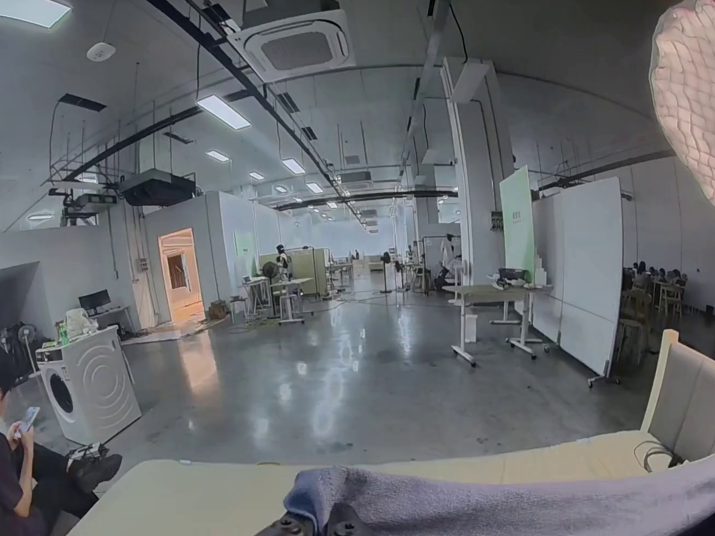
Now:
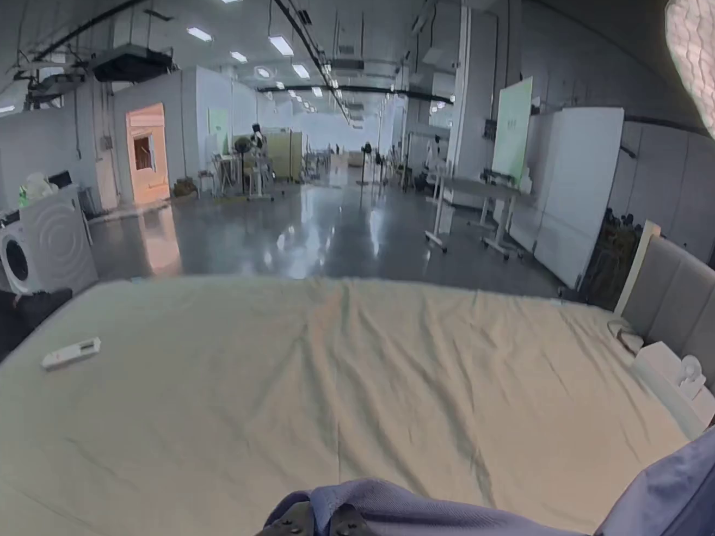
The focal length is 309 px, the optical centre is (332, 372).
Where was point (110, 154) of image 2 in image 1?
[145, 275]
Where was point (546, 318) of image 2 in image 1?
[571, 474]
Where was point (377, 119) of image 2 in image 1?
[390, 220]
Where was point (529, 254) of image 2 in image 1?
[555, 345]
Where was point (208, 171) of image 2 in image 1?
[240, 295]
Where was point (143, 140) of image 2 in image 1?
[176, 258]
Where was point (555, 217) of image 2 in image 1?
[574, 305]
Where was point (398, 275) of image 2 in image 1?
[430, 403]
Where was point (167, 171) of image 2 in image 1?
[201, 291]
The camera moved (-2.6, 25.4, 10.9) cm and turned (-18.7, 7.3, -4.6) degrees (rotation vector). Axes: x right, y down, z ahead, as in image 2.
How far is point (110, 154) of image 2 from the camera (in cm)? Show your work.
Same point in image 1: (145, 275)
Lens distortion: too large to triangulate
Depth by eye ≈ 455.4 cm
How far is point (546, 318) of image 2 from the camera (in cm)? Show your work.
Same point in image 1: (571, 474)
Lens distortion: too large to triangulate
Depth by eye ≈ 75.0 cm
